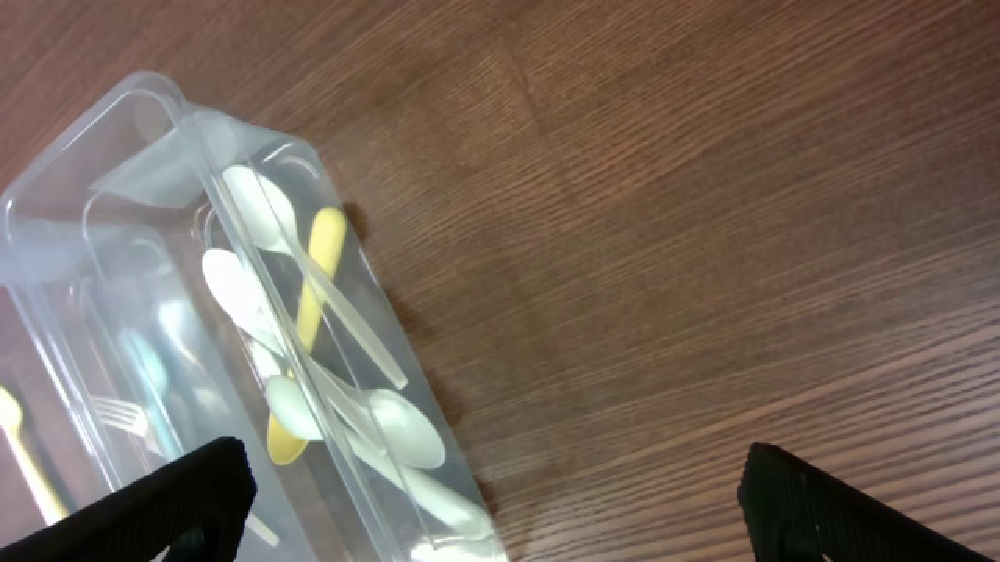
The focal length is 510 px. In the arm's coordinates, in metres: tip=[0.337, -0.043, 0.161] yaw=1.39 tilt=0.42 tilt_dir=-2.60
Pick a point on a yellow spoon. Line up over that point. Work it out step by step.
Yellow spoon: pixel (286, 445)
Spot straight below the gripper: (593, 310)
Offset right in the picture: about -0.180 m
Offset up in the picture: about -0.091 m
Picture right, in the arm's axes = (cos(yaw), sin(yaw)) = (cos(1.39), sin(1.39)) = (0.180, 0.984)
Picture up, in the arm's axes = (-sin(yaw), cos(yaw)) = (-0.984, 0.180)
Move = offset right * picture right + offset up * picture up = -0.180 * (0.180, 0.984) + (-0.091) * (-0.984, 0.180) = (0.057, -0.194) m
Target = tip + move = (0.337, -0.043) + (0.057, -0.194) = (0.394, -0.237) m
Length of the move = sqrt(0.057^2 + (-0.194)^2) = 0.202 m
Lined up to begin with (within 0.02 m)? 0.202 >= 0.02, so no
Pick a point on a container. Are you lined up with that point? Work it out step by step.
Container: pixel (127, 202)
Spot straight below the gripper: (593, 310)
Offset right in the picture: about -0.265 m
Offset up in the picture: about 0.056 m
Picture right, in the arm's axes = (cos(yaw), sin(yaw)) = (cos(1.39), sin(1.39)) = (0.180, 0.984)
Picture up, in the arm's axes = (-sin(yaw), cos(yaw)) = (-0.984, 0.180)
Move = offset right * picture right + offset up * picture up = -0.265 * (0.180, 0.984) + 0.056 * (-0.984, 0.180) = (-0.103, -0.251) m
Target = tip + move = (0.337, -0.043) + (-0.103, -0.251) = (0.234, -0.294) m
Length of the move = sqrt((-0.103)^2 + (-0.251)^2) = 0.271 m
Lined up (within 0.02 m)? 0.271 >= 0.02, so no
